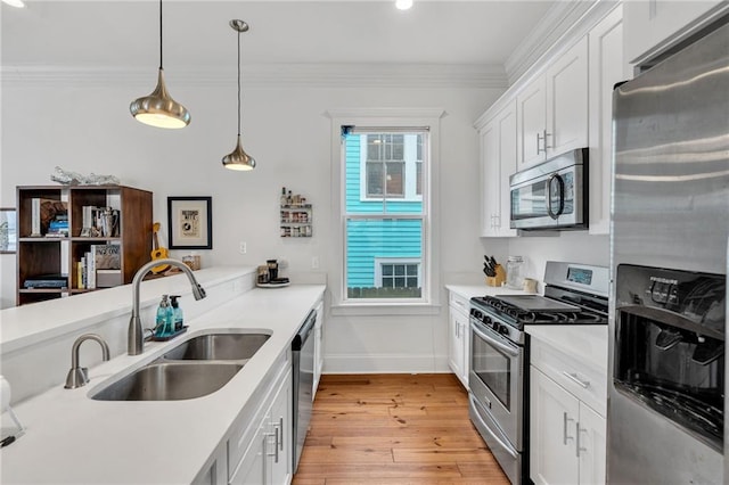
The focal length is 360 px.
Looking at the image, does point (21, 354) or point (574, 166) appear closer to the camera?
point (21, 354)

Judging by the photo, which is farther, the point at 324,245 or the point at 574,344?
the point at 324,245

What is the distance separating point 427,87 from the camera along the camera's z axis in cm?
358

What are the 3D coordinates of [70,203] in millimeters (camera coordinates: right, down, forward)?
(-2623, -350, 3209)

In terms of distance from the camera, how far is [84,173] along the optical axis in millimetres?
3600

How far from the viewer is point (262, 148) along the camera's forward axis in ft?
11.8

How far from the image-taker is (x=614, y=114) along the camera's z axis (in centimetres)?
108

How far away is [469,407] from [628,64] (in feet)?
7.68

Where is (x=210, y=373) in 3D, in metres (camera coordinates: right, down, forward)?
(-0.61, 0.52, 1.43)

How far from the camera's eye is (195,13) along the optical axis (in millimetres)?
2697

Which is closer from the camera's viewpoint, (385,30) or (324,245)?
(385,30)

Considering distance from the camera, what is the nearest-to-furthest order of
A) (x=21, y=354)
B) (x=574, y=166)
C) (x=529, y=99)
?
(x=21, y=354) < (x=574, y=166) < (x=529, y=99)

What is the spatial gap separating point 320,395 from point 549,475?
73.9 inches

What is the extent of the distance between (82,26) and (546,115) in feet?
11.8

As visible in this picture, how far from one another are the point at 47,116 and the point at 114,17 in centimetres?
155

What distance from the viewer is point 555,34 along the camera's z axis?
274cm

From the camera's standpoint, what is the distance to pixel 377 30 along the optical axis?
2.89 meters

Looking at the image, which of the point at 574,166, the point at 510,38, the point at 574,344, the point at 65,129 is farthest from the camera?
the point at 65,129

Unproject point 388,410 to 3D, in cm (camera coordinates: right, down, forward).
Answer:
(19, 132, 282)

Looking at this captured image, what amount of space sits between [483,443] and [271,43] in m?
3.52

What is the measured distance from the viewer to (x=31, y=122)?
11.8ft

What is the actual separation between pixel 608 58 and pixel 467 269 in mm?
2193

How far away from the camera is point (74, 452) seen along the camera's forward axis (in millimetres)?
761
